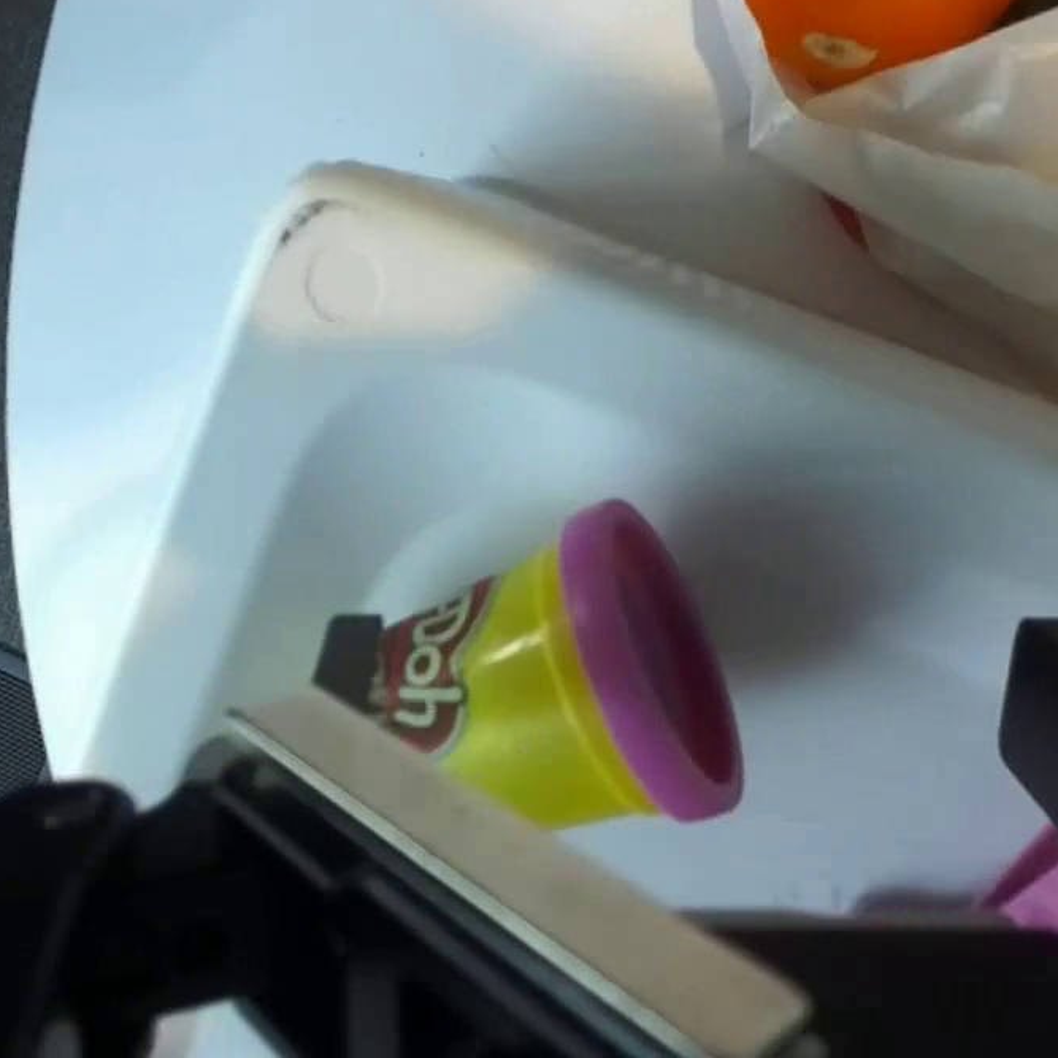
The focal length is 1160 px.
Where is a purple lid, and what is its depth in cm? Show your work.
Location: (638, 662)
Edges: (588, 508), (711, 815)
Span in the image = sqrt((711 - 588)^2 + (815 - 508)^2) = 331 px
True span ≈ 4.7 cm
Distance = focal length * true span / span in the image = 1160 * 4.7 / 331 = 16.5 cm
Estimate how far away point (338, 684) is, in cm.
13.3
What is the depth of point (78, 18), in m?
0.357
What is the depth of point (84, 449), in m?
0.381
